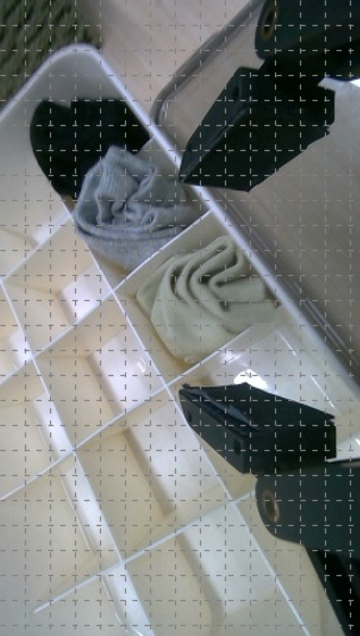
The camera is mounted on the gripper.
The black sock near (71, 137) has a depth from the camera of 0.17 metres.
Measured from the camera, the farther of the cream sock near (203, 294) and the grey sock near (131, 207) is the grey sock.
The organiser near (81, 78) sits 0.18 metres from the camera.
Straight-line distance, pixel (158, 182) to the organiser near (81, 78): 0.08 metres.
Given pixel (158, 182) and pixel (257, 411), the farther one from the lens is pixel (158, 182).
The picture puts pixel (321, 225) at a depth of 0.18 metres.
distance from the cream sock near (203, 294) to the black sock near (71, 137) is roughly 0.11 metres
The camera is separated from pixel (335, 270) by 0.18 metres.
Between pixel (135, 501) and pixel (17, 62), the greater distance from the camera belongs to pixel (17, 62).
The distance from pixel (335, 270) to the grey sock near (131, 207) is 0.11 metres.
